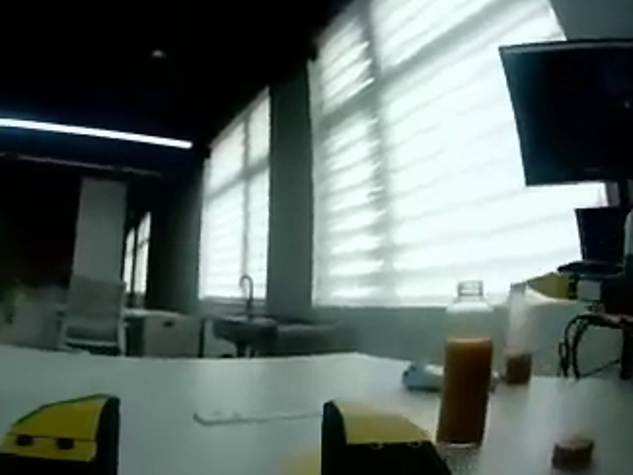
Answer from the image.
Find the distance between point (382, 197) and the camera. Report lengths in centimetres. 215cm
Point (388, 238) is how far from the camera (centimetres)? 208cm
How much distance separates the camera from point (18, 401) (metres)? 0.51m
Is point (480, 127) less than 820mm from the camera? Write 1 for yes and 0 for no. 0
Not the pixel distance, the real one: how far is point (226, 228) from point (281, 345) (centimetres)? 205cm
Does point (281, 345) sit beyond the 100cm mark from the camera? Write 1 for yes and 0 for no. 1
